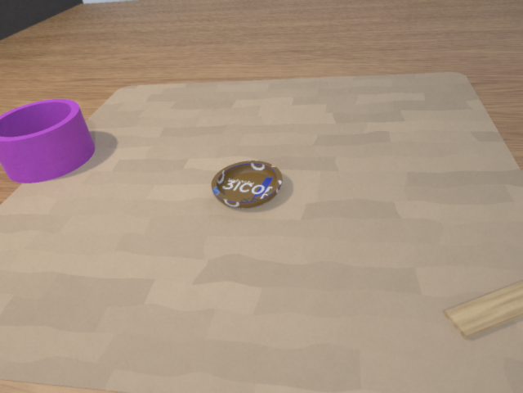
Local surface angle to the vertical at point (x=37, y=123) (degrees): 0
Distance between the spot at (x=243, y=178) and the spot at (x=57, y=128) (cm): 19
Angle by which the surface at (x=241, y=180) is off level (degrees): 0
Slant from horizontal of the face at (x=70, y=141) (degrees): 90
